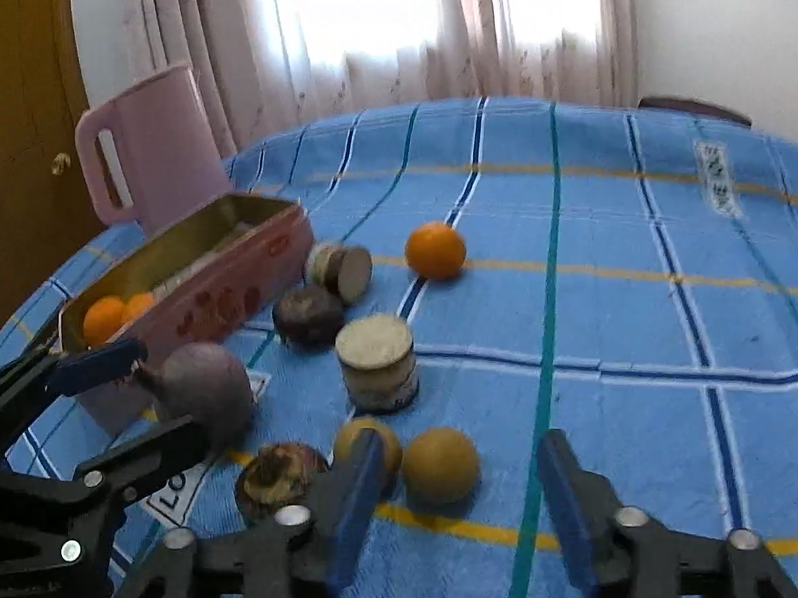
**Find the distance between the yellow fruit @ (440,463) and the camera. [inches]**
4.9 inches

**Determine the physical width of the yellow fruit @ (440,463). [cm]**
2.5 centimetres

